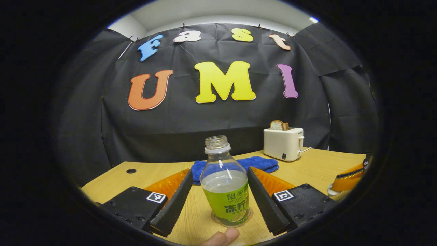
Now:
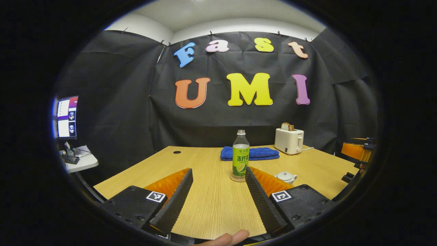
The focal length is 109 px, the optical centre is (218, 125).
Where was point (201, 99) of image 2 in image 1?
[160, 97]
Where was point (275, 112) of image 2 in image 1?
[259, 109]
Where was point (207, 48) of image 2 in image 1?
[176, 39]
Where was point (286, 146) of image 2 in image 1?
[284, 151]
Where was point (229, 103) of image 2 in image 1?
[198, 99]
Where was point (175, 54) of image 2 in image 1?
[139, 48]
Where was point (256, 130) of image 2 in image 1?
[237, 134]
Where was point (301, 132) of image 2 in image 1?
[301, 130]
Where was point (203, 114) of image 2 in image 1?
[163, 116]
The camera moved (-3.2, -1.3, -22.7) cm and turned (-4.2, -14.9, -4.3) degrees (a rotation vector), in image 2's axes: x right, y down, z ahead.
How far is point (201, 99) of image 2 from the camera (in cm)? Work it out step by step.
In image 1: (160, 97)
Lens distortion: too large to triangulate
Depth by eye: about 78.8 cm
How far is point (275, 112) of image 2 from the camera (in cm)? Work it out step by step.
In image 1: (259, 109)
Lens distortion: too large to triangulate
Depth by eye: about 70.5 cm
